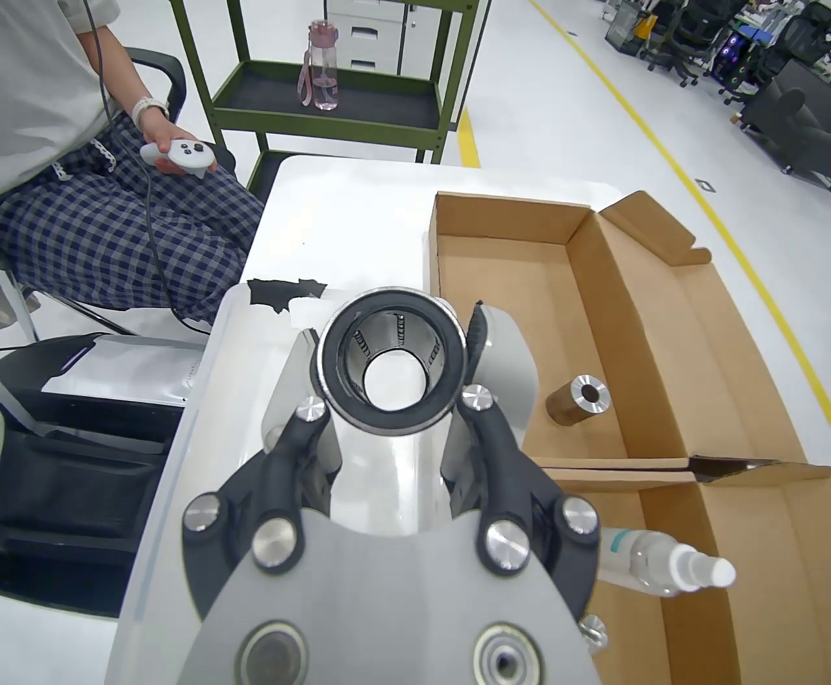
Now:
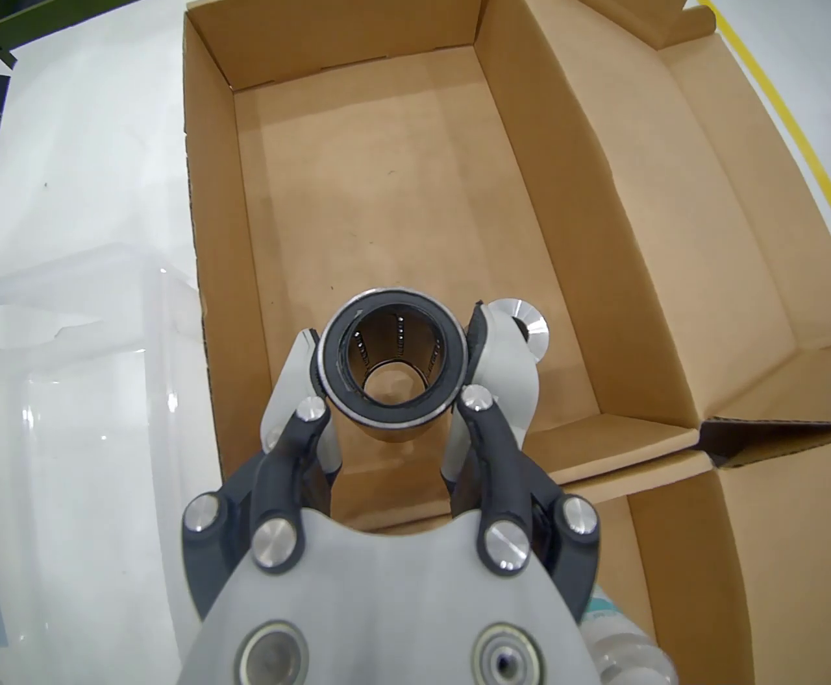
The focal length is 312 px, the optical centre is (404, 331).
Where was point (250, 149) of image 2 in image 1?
[438, 266]
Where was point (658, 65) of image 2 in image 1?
[671, 276]
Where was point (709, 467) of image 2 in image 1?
[692, 479]
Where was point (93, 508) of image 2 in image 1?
hidden
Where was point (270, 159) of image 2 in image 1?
[448, 274]
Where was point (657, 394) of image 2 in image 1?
[665, 445]
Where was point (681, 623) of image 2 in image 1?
[682, 612]
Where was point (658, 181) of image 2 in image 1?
[667, 339]
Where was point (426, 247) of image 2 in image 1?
[531, 344]
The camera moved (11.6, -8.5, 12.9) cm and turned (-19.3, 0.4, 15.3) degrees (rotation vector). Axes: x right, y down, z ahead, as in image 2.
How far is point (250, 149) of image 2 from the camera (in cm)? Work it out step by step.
Same point in image 1: (438, 266)
Lens distortion: small
With the camera's turn undone = (438, 266) rotated by (19.3, -0.4, -15.3) degrees = (404, 137)
Shift in x = 404 - 250 = 154 px
Pixels from centre = 404 - 404 = 0 px
Depth = (focal length * move right - pixels from centre * move ahead) / shift = (312 * 11.6 - 0 * 12.9) / 154 = (3619.2 - 0) / 154 = 3619.2 / 154 = 23.5 cm
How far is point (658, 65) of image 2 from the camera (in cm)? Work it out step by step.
Same point in image 1: (671, 276)
Lens distortion: too large to triangulate
Estimated depth ≈ 24.7 cm
